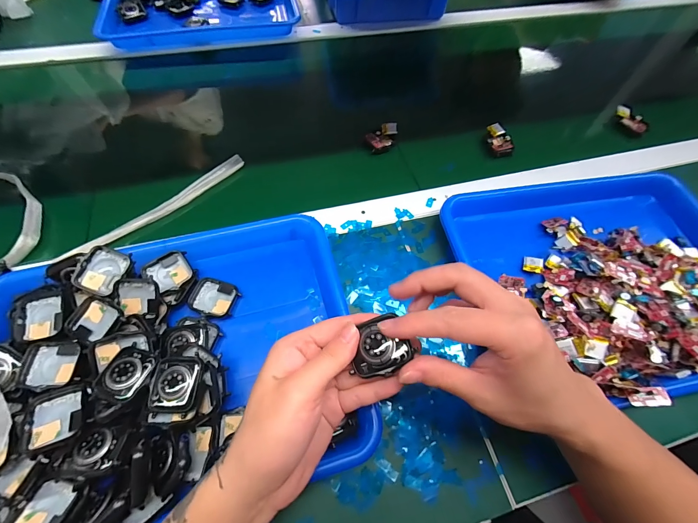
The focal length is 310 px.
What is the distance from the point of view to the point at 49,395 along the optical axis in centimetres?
24.9

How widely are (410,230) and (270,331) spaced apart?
8.04 inches

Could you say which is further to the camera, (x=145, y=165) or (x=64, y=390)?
(x=145, y=165)

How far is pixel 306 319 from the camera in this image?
328mm

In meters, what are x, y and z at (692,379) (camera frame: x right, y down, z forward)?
(0.319, 0.110, 0.289)

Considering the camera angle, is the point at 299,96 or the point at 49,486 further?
the point at 299,96

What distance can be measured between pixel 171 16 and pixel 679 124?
1.04 meters

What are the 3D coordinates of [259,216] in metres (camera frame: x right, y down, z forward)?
(-0.128, -0.065, 0.446)

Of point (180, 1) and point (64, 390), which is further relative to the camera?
point (180, 1)

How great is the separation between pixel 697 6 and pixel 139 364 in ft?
4.69

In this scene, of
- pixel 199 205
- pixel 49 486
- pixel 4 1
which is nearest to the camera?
pixel 49 486

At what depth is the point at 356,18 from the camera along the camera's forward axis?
22.98 inches

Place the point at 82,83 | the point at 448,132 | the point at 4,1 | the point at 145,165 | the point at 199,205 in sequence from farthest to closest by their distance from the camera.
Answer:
the point at 145,165 > the point at 448,132 > the point at 82,83 > the point at 4,1 > the point at 199,205

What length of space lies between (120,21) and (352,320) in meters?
0.67

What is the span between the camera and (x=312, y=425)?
18.6 centimetres

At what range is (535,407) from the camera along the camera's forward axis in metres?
0.19

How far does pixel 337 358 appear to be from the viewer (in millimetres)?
205

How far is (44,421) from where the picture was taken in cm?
24.0

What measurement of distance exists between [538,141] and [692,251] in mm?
979

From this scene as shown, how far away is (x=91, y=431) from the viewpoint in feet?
0.79

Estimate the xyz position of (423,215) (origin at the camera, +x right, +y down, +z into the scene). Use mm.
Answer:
(95, -60, 400)

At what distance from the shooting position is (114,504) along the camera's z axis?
216 millimetres

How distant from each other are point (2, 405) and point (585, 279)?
21.02 inches
